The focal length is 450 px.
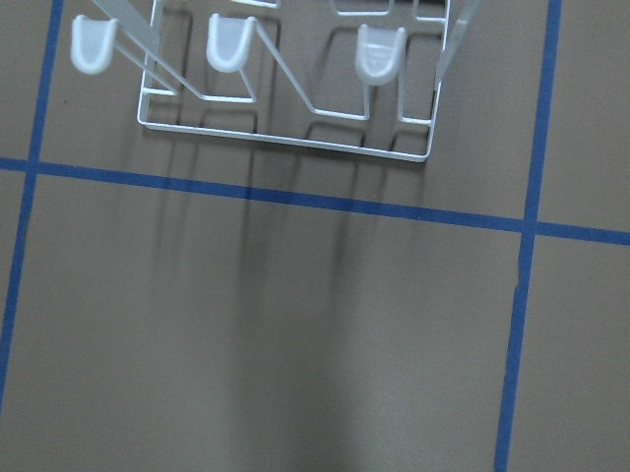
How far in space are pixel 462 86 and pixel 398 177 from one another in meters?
0.09

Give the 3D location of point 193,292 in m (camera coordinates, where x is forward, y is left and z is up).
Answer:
(0.360, 0.097, -0.046)

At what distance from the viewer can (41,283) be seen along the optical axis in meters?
0.37

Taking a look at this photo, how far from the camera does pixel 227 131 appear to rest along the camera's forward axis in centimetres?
35.2

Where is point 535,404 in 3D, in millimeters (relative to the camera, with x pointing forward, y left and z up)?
(336, -162, -126)

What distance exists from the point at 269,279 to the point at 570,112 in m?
0.26

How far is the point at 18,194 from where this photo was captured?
14.80 inches

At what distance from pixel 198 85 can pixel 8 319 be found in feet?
0.81

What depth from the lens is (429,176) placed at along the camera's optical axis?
0.35 m

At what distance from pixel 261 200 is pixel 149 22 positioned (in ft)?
0.56

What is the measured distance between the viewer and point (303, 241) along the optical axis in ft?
1.16

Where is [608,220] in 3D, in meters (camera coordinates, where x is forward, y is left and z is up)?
(0.336, -0.217, 0.010)

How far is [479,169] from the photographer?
1.132ft

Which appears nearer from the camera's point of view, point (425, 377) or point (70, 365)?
point (425, 377)

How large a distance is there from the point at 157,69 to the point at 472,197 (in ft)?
0.88

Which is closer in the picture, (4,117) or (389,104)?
(389,104)

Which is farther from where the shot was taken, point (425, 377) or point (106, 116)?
point (106, 116)

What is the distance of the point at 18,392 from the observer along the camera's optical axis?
1.212 ft

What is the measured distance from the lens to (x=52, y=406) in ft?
1.20

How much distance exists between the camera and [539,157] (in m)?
0.34
